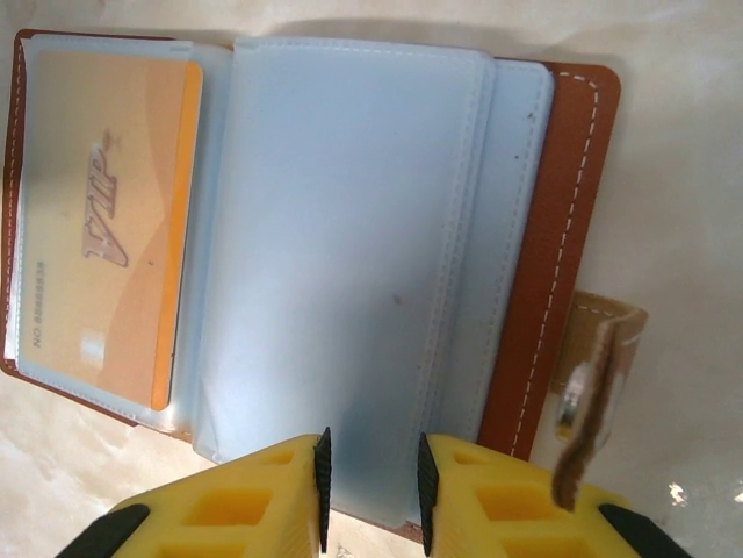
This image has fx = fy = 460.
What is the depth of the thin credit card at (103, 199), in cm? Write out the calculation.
Real size: about 8.4 cm
Endpoints: (87, 382), (117, 54)
Size in the image = sqrt((117 - 87)^2 + (382 - 54)^2) = 329 px
Depth = focal length * real size / size in the image = 460 * 8.4 / 329 = 11.7 cm
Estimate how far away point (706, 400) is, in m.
0.084
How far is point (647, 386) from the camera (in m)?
0.087
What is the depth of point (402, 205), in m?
0.087
